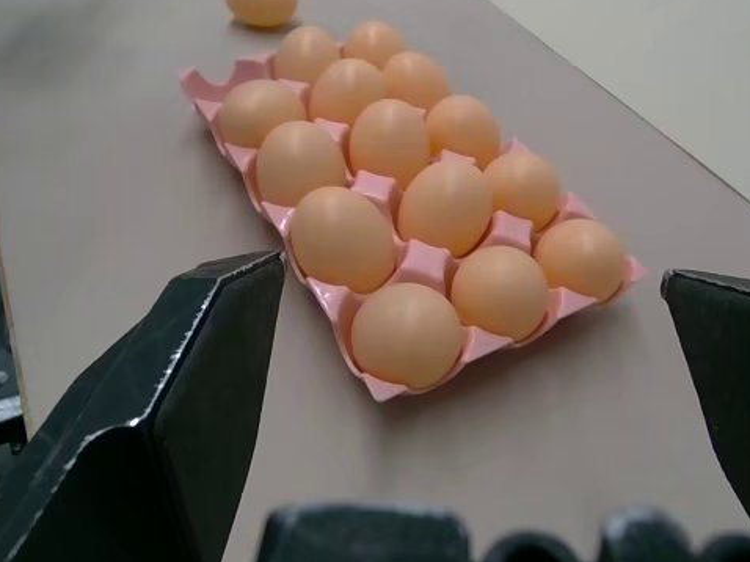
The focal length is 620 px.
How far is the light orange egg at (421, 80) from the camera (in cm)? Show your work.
Physical size ≈ 3.9 cm
Endpoints: (385, 67), (450, 91)
Size in pixels = √((450 − 385)² + (91 − 67)²) = 69 px
Depth = focal length × physical size / size in pixels = 620 × 3.9 / 69 = 35.0 cm
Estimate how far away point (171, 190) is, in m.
0.310
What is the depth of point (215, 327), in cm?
7.0
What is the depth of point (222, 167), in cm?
33.2
